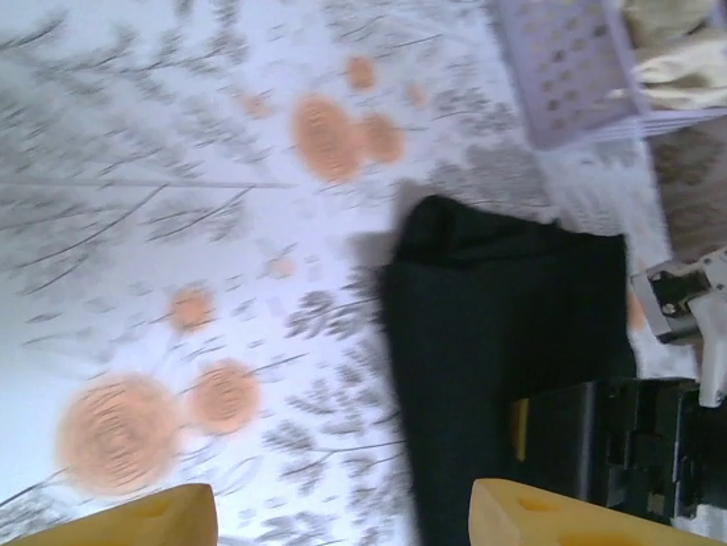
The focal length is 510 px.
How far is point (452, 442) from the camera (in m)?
0.265
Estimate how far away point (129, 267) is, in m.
0.190
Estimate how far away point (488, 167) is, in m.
0.357
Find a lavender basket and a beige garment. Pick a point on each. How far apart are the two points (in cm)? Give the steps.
Lavender basket: at (571, 51), depth ≈ 35.8 cm
Beige garment: at (688, 73), depth ≈ 37.9 cm
Gap across the image ≈ 9.8 cm
Depth gap = 37.9 − 35.8 = 2.1 cm
Total distance = √(gap across the image² + depth gap²) = √(9.8² + 2.1²) = 10.0 cm
